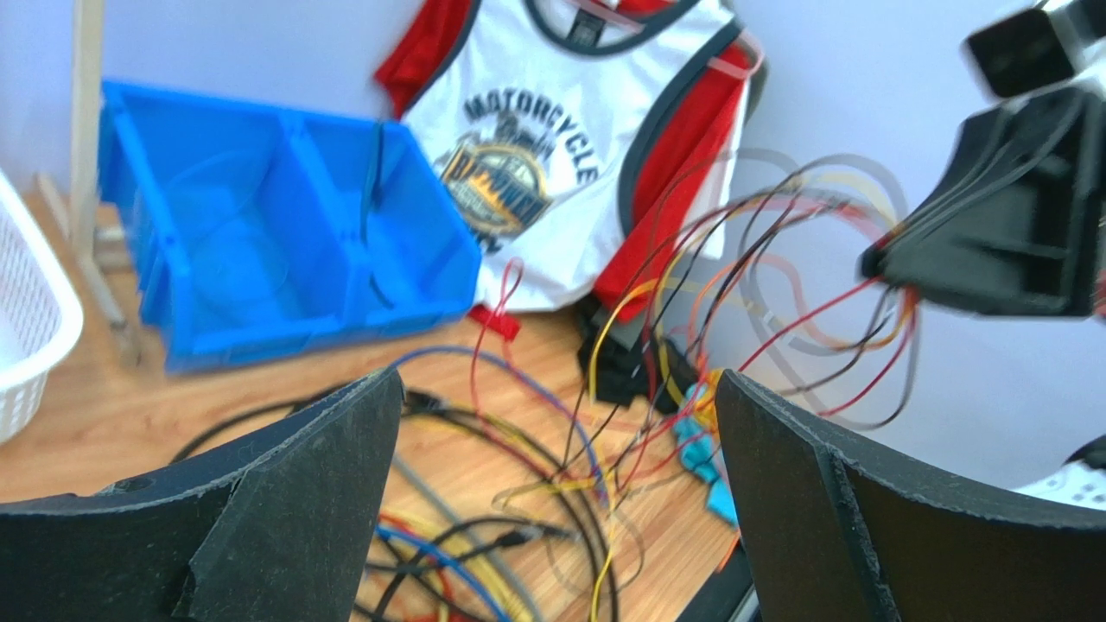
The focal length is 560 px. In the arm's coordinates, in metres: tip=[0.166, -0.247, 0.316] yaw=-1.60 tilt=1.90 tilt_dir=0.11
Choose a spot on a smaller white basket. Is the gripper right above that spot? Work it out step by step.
Smaller white basket: pixel (40, 305)
Where the gripper would land: below the image
Offset right in the image ≈ -0.295 m
Offset up in the image ≈ 0.219 m
Image right, in the arm's axes = (cos(yaw), sin(yaw)) = (cos(-1.60), sin(-1.60)) = (-0.029, -1.000)
Image up, in the arm's axes = (-sin(yaw), cos(yaw)) = (1.000, -0.029)
Move = offset right × image right + offset up × image up = -0.295 × (-0.029, -1.000) + 0.219 × (1.000, -0.029) = (0.228, 0.289) m
New position = tip + move = (0.166, -0.247) + (0.228, 0.289) = (0.394, 0.042) m
Length of the move = √(0.228² + 0.289²) = 0.368 m
Lined up (within 0.02 m)? 0.368 ≥ 0.02, so no
